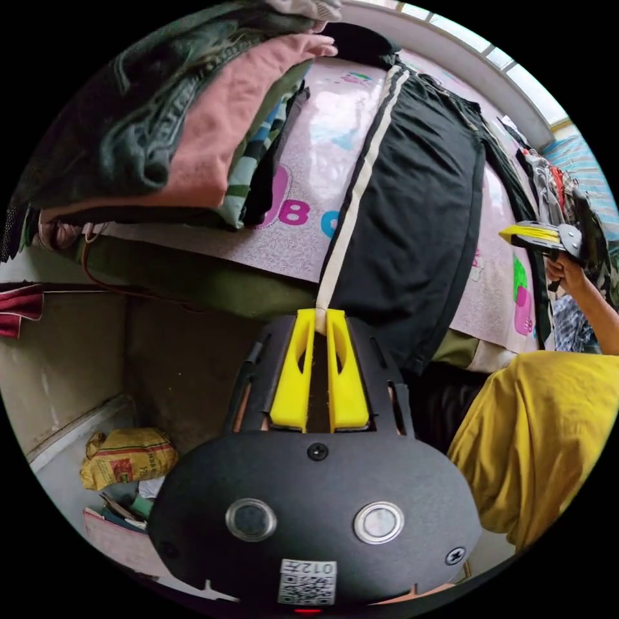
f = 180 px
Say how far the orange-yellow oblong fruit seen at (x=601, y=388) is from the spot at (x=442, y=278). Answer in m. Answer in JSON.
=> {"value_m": null}
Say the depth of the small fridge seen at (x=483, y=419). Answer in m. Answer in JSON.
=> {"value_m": null}
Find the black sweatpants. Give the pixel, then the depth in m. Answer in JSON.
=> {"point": [412, 213], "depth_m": 0.23}
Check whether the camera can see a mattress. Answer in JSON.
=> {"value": true}
